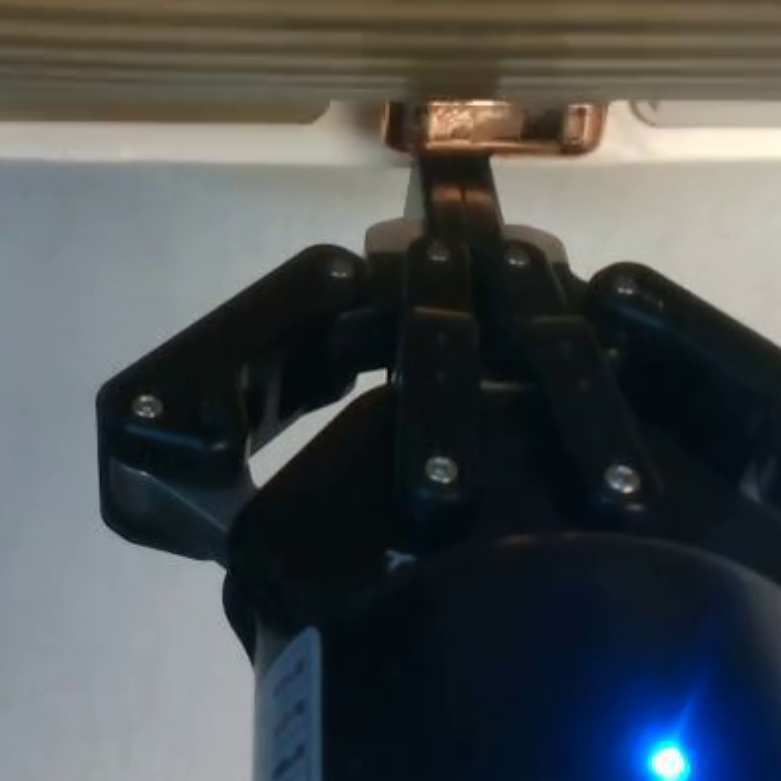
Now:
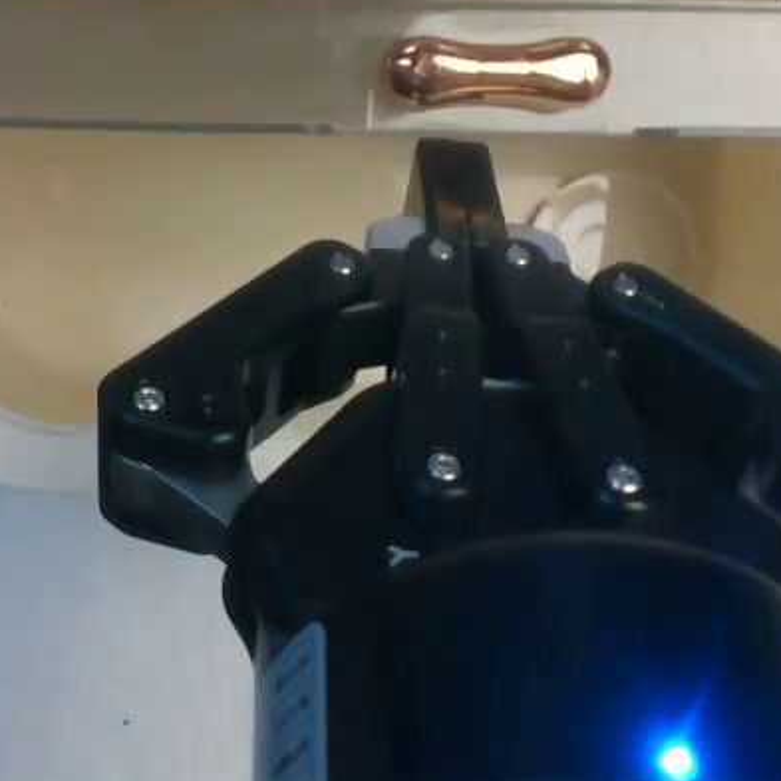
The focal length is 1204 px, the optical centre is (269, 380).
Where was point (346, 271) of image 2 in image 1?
moved
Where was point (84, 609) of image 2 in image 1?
[62, 295]
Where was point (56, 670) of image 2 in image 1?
[34, 366]
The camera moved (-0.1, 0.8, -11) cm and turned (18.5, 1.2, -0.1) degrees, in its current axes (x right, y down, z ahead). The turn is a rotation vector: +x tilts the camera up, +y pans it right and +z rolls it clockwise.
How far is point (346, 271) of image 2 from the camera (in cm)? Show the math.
Match in image 1: it moved, so can't triangulate
Depth by eye ≈ 18.3 cm
